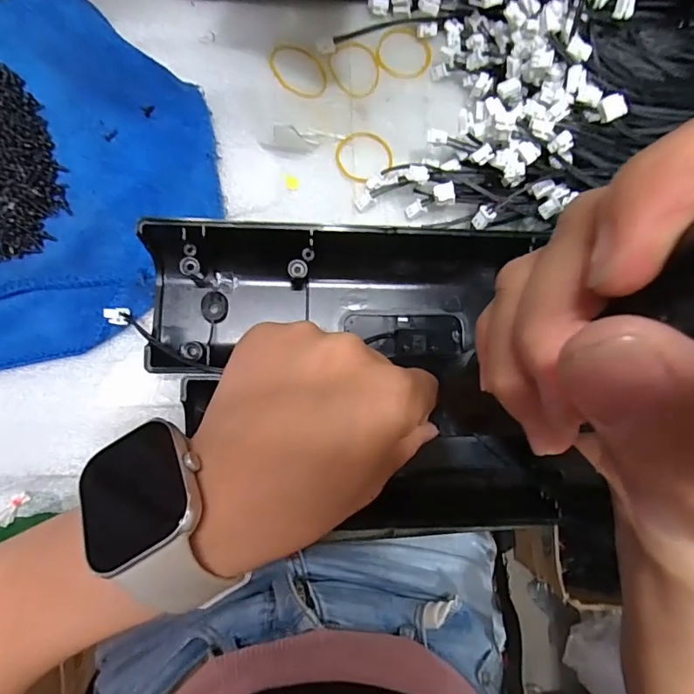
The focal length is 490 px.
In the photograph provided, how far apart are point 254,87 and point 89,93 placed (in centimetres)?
8.1

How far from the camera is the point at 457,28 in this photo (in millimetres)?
270

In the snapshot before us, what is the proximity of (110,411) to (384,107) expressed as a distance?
215 millimetres

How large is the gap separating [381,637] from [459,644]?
0.255ft

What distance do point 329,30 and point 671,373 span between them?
0.897 ft

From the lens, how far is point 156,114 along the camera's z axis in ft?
0.796

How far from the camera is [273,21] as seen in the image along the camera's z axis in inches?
10.57

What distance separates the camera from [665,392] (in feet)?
0.237

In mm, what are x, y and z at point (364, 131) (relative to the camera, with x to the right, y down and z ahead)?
(10, -116, 264)

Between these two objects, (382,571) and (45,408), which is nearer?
(45,408)

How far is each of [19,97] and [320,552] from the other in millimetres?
379

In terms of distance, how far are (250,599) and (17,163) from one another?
0.321 meters

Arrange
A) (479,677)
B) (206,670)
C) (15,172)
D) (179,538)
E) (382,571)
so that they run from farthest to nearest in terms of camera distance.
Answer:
(382,571) → (479,677) → (206,670) → (15,172) → (179,538)

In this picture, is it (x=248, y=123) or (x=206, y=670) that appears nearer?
(x=248, y=123)

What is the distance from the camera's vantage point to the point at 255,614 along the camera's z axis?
363 mm

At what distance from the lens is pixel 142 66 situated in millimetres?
235

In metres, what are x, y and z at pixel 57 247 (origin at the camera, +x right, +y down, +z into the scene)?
(-0.141, -0.048, 0.238)

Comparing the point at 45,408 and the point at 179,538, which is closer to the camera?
the point at 179,538

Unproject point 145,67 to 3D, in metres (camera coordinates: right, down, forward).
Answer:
(-0.097, -0.135, 0.236)

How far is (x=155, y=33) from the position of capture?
0.840 feet

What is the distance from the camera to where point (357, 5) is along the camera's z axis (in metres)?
0.273

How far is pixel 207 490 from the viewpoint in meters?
0.166

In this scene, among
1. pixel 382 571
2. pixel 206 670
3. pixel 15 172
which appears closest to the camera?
pixel 15 172
